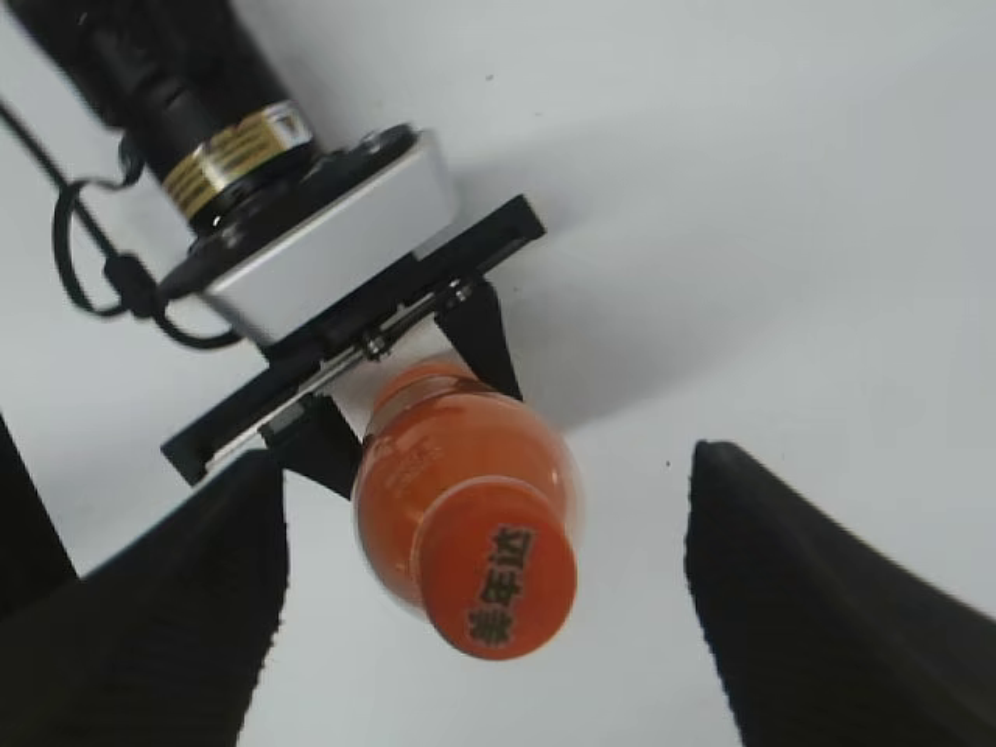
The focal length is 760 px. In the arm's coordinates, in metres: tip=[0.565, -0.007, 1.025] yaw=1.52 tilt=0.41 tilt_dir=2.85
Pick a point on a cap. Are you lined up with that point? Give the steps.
Cap: at (498, 568)
Spot straight below the gripper: (484, 485)
Gap right in the picture ≈ 0.003 m
Gap up in the picture ≈ -0.013 m
Picture right, in the arm's axes = (cos(yaw), sin(yaw)) = (cos(1.52), sin(1.52)) = (0.051, 0.999)
Picture up, in the arm's axes = (-sin(yaw), cos(yaw)) = (-0.999, 0.051)
Move = gap right · picture right + gap up · picture up = 0.003 · (0.051, 0.999) + (-0.013) · (-0.999, 0.051) = (0.013, 0.002) m
Goal = tip + move = (0.565, -0.007) + (0.013, 0.002) = (0.578, -0.005) m
Length of the move = √(0.013² + 0.002²) = 0.013 m
Lined up (within 0.02 m)? 0.013 < 0.02, so yes
